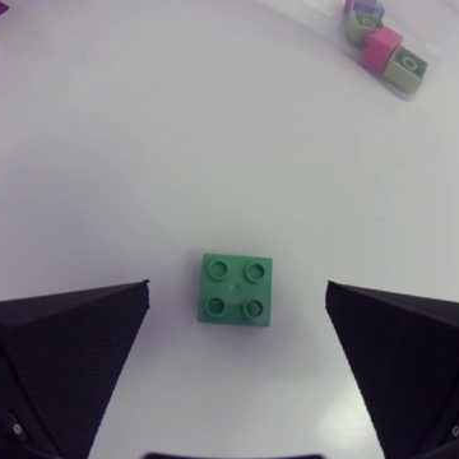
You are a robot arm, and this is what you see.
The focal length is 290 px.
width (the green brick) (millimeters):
31
